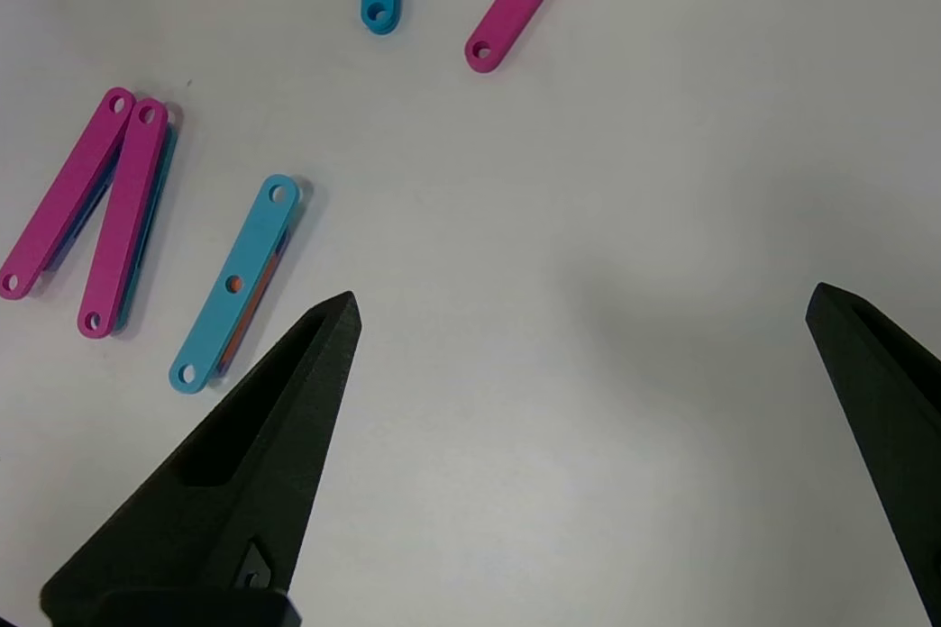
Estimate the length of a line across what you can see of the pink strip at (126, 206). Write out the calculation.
True span ≈ 12.7 cm
Edges: (93, 337), (154, 100)
Span in pixels = √((154 − 93)² + (337 − 100)²) = 245 px
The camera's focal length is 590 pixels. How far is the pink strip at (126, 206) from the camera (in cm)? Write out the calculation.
Distance = focal length × true span / span in pixels = 590 × 12.7 / 245 = 30.6 cm
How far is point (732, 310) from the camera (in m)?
0.261
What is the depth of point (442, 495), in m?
0.273
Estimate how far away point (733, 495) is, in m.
0.252
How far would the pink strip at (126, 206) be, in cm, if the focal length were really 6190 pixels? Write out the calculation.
Distance = focal length × true span / span in pixels = 6190 × 12.7 / 245 = 320.9 cm
